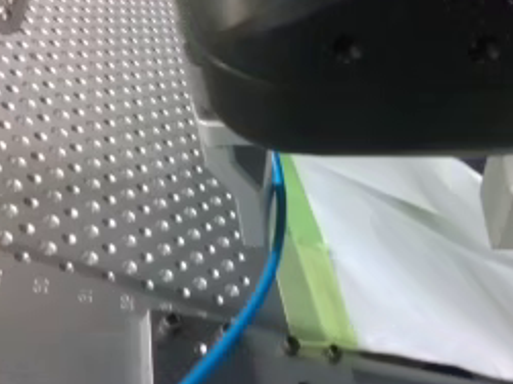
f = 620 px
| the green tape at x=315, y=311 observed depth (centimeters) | 38.3 |
